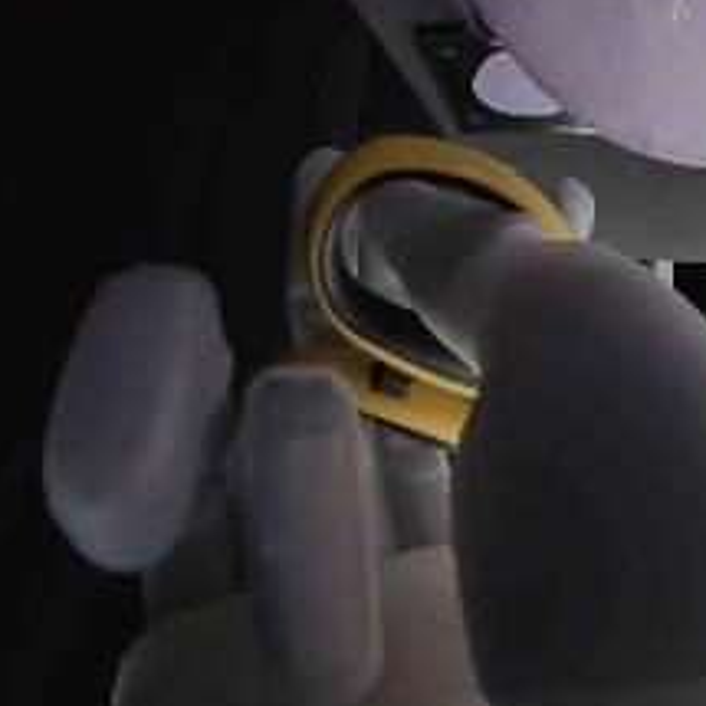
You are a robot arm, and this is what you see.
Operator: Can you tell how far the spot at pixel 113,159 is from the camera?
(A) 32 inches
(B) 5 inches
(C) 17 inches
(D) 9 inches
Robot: C
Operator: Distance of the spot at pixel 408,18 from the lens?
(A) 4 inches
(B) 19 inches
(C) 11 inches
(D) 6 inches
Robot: C
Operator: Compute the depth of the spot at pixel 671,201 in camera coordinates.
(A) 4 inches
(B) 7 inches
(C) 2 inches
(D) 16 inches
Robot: D
